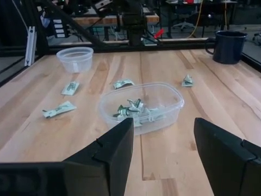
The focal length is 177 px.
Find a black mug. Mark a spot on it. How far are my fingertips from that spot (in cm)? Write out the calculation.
Where the fingertips would meet: pixel (169, 127), depth ≈ 10.9 cm
Black mug: pixel (228, 46), depth ≈ 55.5 cm
Ahead = object depth − fingertip depth = 55.5 − 10.9 = 44.6 cm
Right of the fingertips ≈ 23.2 cm
Down from the fingertips ≈ -18.0 cm
Distance = √(ahead² + right² + down²) = √(44.6² + 23.2² + (-18.0)²) = 53.4 cm
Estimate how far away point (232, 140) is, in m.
0.07
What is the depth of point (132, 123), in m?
0.10
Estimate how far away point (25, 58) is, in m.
0.60
